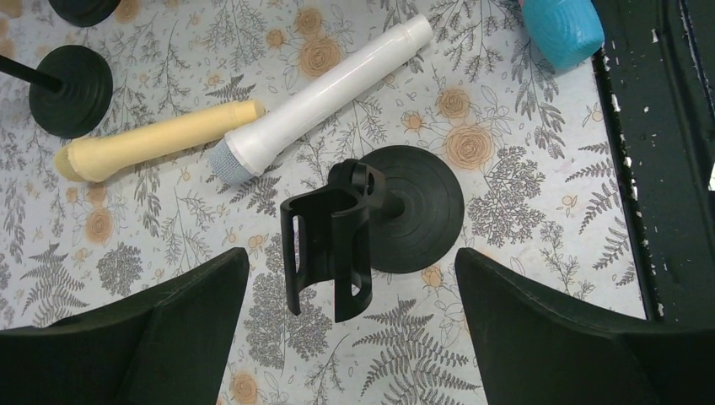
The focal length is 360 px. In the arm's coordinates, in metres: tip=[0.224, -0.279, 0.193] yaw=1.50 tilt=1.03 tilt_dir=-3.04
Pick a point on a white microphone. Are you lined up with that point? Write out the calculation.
White microphone: pixel (249, 148)
Spot straight below the gripper: (353, 251)
Gap right in the picture ~ -0.137 m
Gap up in the picture ~ 0.093 m
Picture right, in the arm's axes = (cos(yaw), sin(yaw)) = (cos(1.50), sin(1.50)) = (0.071, 0.997)
Picture up, in the arm's axes = (-sin(yaw), cos(yaw)) = (-0.997, 0.071)
Move = gap right * picture right + gap up * picture up = -0.137 * (0.071, 0.997) + 0.093 * (-0.997, 0.071) = (-0.102, -0.130) m
Target = tip + move = (0.224, -0.279) + (-0.102, -0.130) = (0.122, -0.409) m
Length of the move = sqrt((-0.102)**2 + (-0.130)**2) = 0.165 m
Lined up (within 0.02 m)? 0.165 >= 0.02, so no
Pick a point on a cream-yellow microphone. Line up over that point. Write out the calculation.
Cream-yellow microphone: pixel (90, 158)
Spot straight below the gripper: (353, 251)
Gap right in the picture ~ -0.322 m
Gap up in the picture ~ 0.095 m
Picture right, in the arm's axes = (cos(yaw), sin(yaw)) = (cos(1.50), sin(1.50)) = (0.071, 0.997)
Picture up, in the arm's axes = (-sin(yaw), cos(yaw)) = (-0.997, 0.071)
Move = gap right * picture right + gap up * picture up = -0.322 * (0.071, 0.997) + 0.095 * (-0.997, 0.071) = (-0.118, -0.314) m
Target = tip + move = (0.224, -0.279) + (-0.118, -0.314) = (0.106, -0.593) m
Length of the move = sqrt((-0.118)**2 + (-0.314)**2) = 0.335 m
Lined up to begin with (within 0.02 m)? 0.335 >= 0.02, so no
